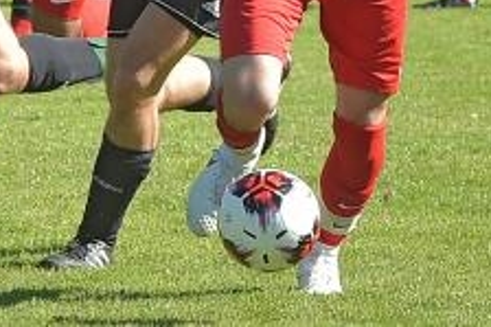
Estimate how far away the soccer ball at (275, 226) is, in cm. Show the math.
Edge pixels: (268, 168), (268, 271)
Physical size ≈ 25.7 cm
Size in pixels = 271 − 168 = 103 px
Focal length ≈ 5800 px
Depth = focal length × physical size ÷ size in pixels = 5800 × 25.7 ÷ 103 = 1447.2 cm
